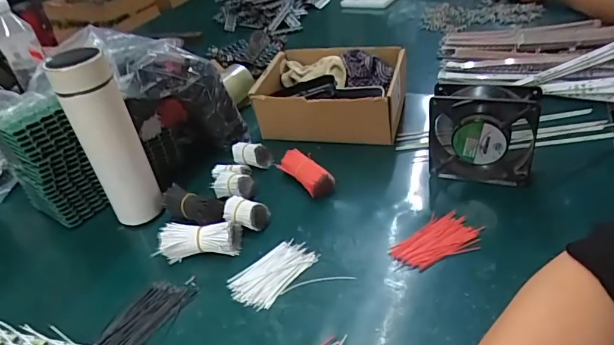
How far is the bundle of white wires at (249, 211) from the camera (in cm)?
55.3
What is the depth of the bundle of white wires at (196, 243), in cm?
52.7
